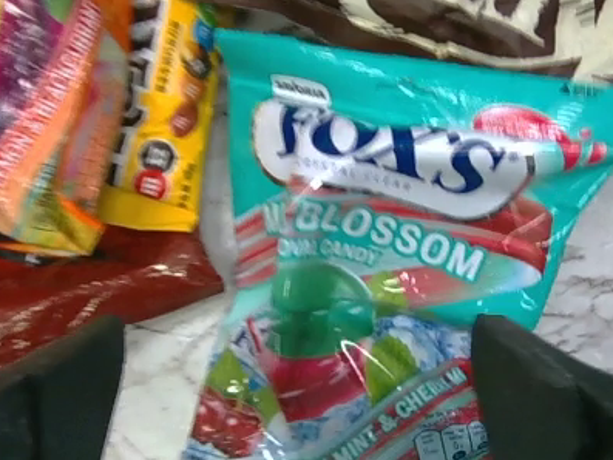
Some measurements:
the spot at pixel (567, 440) observed depth: 92 millimetres
the spot at pixel (308, 266) observed depth: 186 millimetres
the spot at pixel (280, 162) observed depth: 198 millimetres
the spot at pixel (514, 37) observed depth: 206 millimetres
